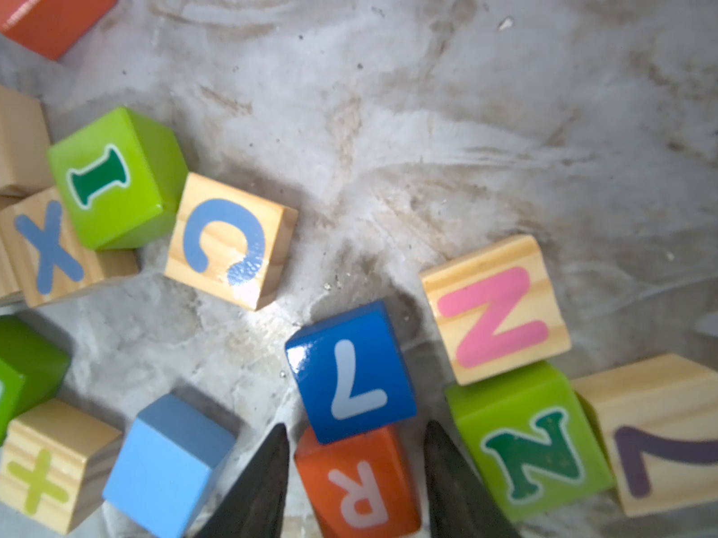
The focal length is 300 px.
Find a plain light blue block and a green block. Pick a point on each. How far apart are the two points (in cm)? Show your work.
Plain light blue block: at (170, 461), depth ≈ 9.2 cm
Green block: at (529, 447), depth ≈ 7.5 cm
Offset in the image plane ≈ 10.1 cm
Depth offset = 9.2 − 7.5 = 1.7 cm
Distance = √(offset in the image plane² + depth offset²) = √(10.1² + 1.7²) = 10.2 cm
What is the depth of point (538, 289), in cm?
7.6
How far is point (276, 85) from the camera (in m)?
0.094
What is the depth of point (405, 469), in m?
0.089
